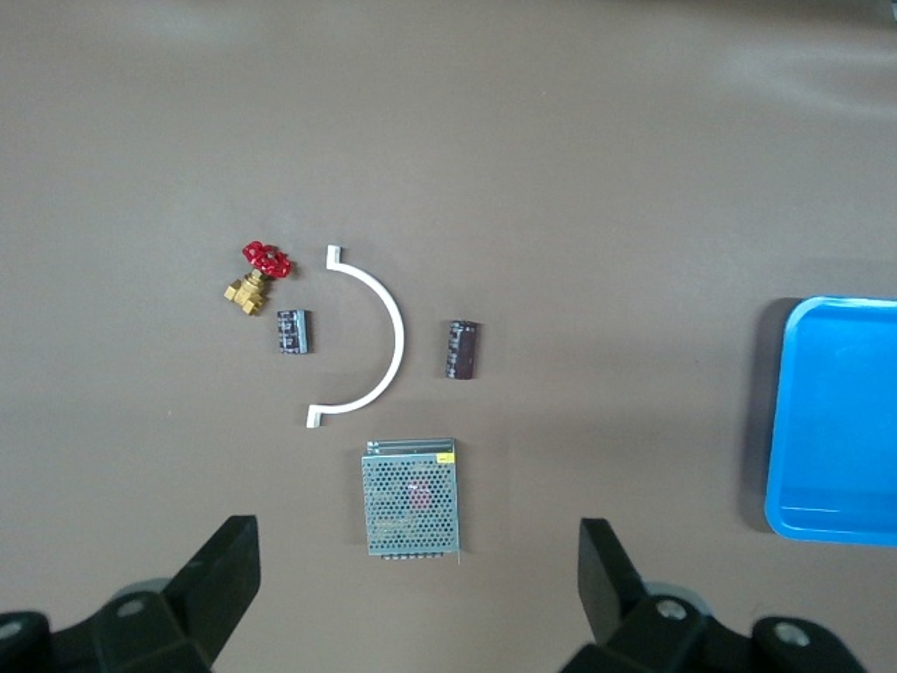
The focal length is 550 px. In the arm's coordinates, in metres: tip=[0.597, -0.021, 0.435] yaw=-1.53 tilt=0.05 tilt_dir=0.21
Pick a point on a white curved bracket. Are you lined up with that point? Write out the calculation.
White curved bracket: pixel (334, 265)
Where the gripper would land: (448, 383)
Offset right in the picture ≈ -0.117 m
Offset up in the picture ≈ 0.130 m
Picture right, in the arm's axes = (cos(yaw), sin(yaw)) = (cos(-1.53), sin(-1.53)) = (0.041, -0.999)
Picture up, in the arm's axes = (-sin(yaw), cos(yaw)) = (0.999, 0.041)
Move = offset right * picture right + offset up * picture up = -0.117 * (0.041, -0.999) + 0.130 * (0.999, 0.041) = (0.125, 0.122) m
Goal = tip + move = (0.597, -0.021) + (0.125, 0.122) = (0.722, 0.101) m
Distance to move = sqrt(0.125^2 + 0.122^2) = 0.175 m
Lined up (within 0.02 m)? 0.175 >= 0.02, so no
